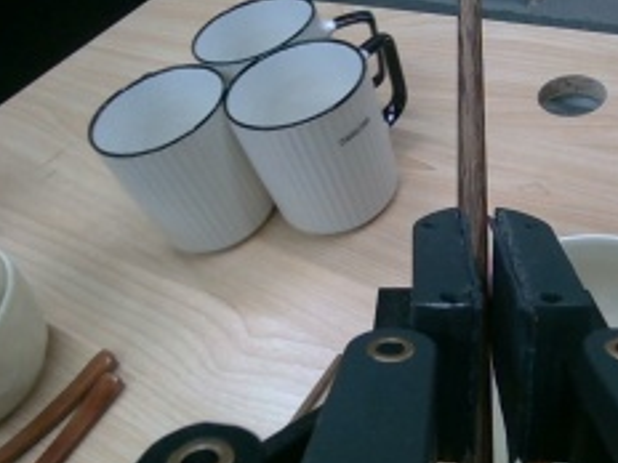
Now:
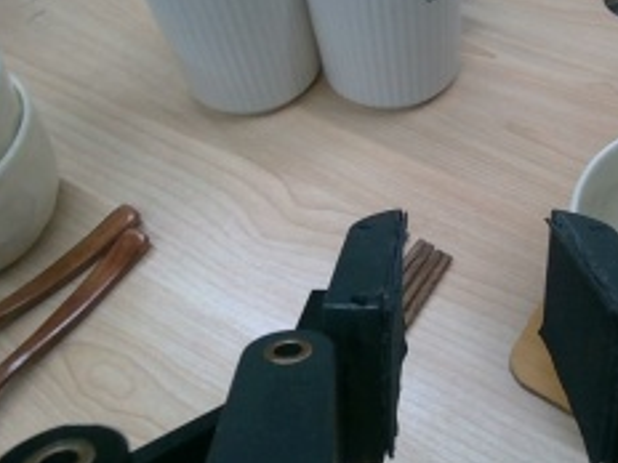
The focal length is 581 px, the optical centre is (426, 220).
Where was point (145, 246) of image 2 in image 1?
[118, 387]
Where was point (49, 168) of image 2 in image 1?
[34, 328]
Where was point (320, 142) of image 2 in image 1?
[274, 271]
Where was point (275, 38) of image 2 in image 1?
[222, 188]
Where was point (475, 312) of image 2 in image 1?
hidden
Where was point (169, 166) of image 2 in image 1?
[144, 308]
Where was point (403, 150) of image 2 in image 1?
[346, 272]
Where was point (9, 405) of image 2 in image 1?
out of view
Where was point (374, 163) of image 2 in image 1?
[319, 288]
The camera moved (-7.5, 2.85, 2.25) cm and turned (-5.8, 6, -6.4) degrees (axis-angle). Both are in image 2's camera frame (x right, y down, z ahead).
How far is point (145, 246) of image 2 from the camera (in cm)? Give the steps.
Same point in image 1: (118, 387)
Lens distortion: small
Without the rotation = (118, 387) rotated by (5.8, -6, 6.4) degrees = (28, 294)
Parallax in x = 28 - 145 = -117 px
Pixels from centre = 28 - 426 = -398 px
Depth = (focal length * move right - pixels from centre * move ahead) / parallax = (581 * (-7.5) - (-398) * 2.25) / (-117) = (-4357.5 - (-895.5)) / (-117) = -3462 / (-117) = 29.6 cm
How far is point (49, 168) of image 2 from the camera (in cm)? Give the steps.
Same point in image 1: (34, 328)
Lens distortion: small
Without the rotation = (34, 328) rotated by (5.8, -6, 6.4) degrees = (-64, 224)
Parallax in x = -64 - 49 = -113 px
Pixels from centre = -64 - 426 = -490 px
Depth = (focal length * move right - pixels from centre * move ahead) / parallax = (581 * (-7.5) - (-490) * 2.25) / (-113) = (-4357.5 - (-1102.5)) / (-113) = -3255 / (-113) = 28.8 cm
